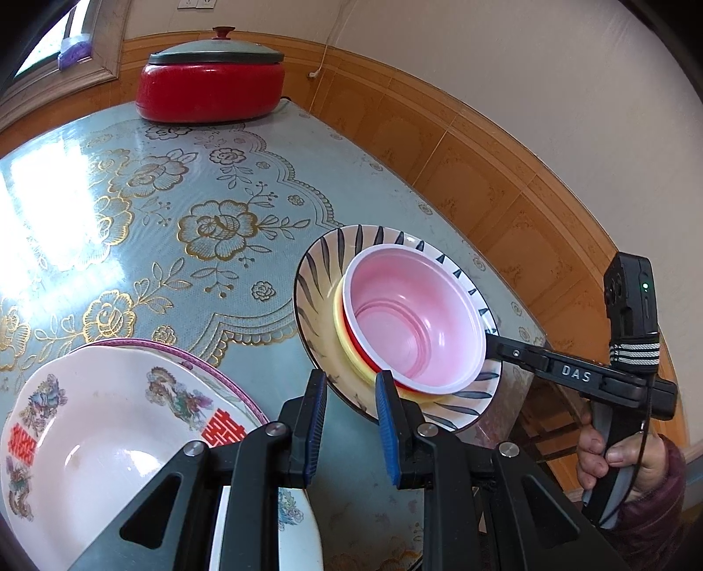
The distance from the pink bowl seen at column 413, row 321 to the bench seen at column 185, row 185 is 303 mm.
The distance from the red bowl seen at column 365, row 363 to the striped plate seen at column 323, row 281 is 70 mm.
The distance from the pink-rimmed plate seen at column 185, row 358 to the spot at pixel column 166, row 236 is 149 mm.
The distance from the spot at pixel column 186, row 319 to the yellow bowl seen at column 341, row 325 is 125 mm.
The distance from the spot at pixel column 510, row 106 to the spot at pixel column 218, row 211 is 1070 mm.
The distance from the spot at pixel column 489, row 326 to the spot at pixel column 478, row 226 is 947 mm.
